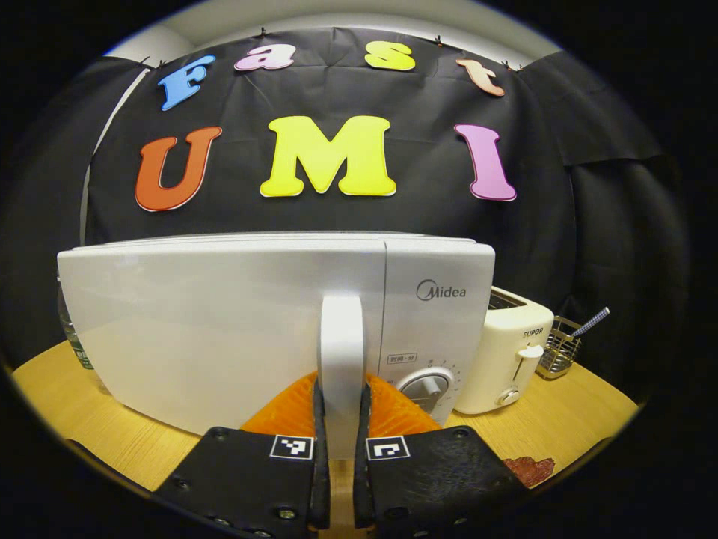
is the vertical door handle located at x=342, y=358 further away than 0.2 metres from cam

No

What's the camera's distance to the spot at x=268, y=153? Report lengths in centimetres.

Around 53.3 centimetres

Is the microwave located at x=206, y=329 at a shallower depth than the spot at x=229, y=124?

Yes

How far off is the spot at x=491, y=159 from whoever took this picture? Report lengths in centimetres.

Around 55.8 centimetres

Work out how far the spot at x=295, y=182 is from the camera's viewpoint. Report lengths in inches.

Around 21.7 inches

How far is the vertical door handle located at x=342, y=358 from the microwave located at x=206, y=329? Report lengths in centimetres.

Around 8.3 centimetres

